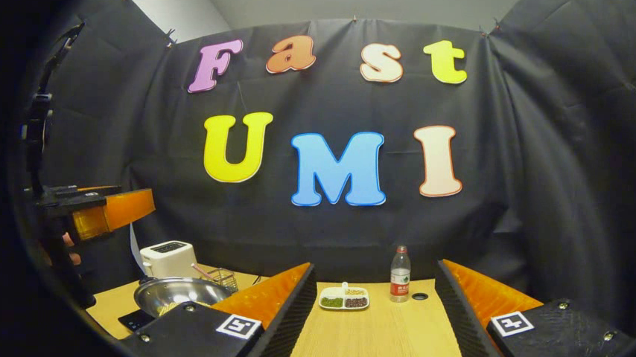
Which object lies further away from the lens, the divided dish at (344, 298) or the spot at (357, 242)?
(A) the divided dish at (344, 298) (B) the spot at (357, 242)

B

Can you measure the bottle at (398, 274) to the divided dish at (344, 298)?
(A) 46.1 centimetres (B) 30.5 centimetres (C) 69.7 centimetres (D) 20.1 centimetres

D

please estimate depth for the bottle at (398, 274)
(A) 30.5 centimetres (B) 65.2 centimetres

B

